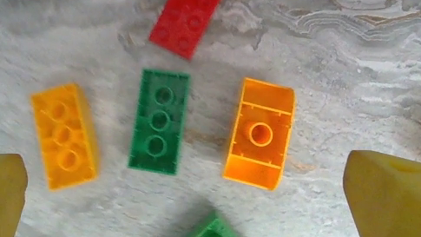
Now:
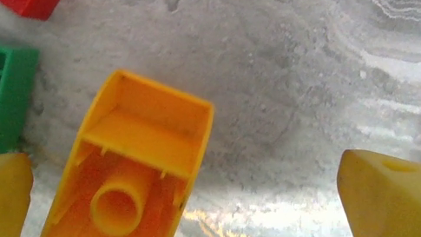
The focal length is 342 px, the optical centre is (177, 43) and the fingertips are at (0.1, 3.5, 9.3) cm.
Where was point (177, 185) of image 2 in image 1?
[287, 118]
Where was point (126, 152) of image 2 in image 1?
[263, 106]
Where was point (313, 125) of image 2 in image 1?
[338, 100]
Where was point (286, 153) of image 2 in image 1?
[327, 116]
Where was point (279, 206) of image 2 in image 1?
[329, 146]
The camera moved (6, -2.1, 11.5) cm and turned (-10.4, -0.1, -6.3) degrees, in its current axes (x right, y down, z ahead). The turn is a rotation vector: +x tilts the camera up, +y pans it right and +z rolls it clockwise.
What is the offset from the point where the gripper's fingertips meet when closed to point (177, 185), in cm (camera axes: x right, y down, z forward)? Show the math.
In image 1: (287, 118)
Lens distortion: small
Without the rotation = (287, 118) rotated by (10.4, 0.1, 6.3) degrees = (280, 66)
Disparity in y = 66 - 185 = -119 px
Pixels from centre = 66 - 43 = 23 px
Depth = (focal length * move down - pixels from centre * move ahead) / disparity = (342 * (-2.1) - 23 * 11.5) / (-119) = (-718.2 - 264.5) / (-119) = -982.7 / (-119) = 8.3 cm
Right of the camera = (x - centre x) * depth / focal length = (177 - 177) * 8.3 / 342 = 0.0 cm
Down from the camera = (y - centre y) * depth / focal length = (185 - 43) * 8.3 / 342 = 3.4 cm
Offset = (right, down, depth) - fingertips = (0.0, 3.4, 8.3) - (0.1, 3.5, 9.3) = (-0.1, -0.1, -1.0) cm
If I closed now, would that point be between the fingertips? yes
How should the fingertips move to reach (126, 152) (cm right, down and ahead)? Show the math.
In image 1: (263, 106)
Lens distortion: small
Without the rotation = (263, 106) rotated by (10.4, 0.1, 6.3) degrees = (258, 52)
Disparity in x = 258 - 126 = 132 px
Pixels from centre = 258 - 177 = 81 px
Depth = (focal length * move right - pixels from centre * move ahead) / disparity = (342 * 6 - 81 * 11.5) / 132 = (2052 - 931.5) / 132 = 1120.5 / 132 = 8.5 cm
Right of the camera = (x - centre x) * depth / focal length = (126 - 177) * 8.5 / 342 = -1.3 cm
Down from the camera = (y - centre y) * depth / focal length = (152 - 43) * 8.5 / 342 = 2.7 cm
Offset = (right, down, depth) - fingertips = (-1.3, 2.7, 8.5) - (0.1, 3.5, 9.3) = (-1.4, -0.8, -0.8) cm
If I closed now, would that point be between the fingertips? maybe
